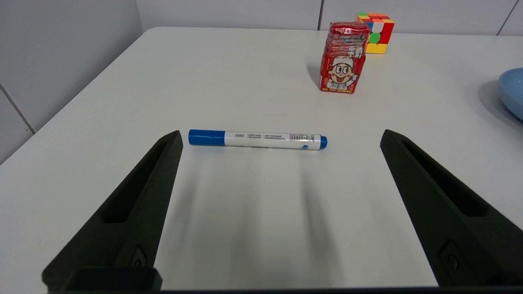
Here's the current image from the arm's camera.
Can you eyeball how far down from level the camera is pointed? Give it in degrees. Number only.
41
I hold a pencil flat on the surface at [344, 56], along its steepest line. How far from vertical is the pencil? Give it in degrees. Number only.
6
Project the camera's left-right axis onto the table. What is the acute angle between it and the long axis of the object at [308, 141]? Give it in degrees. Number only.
3
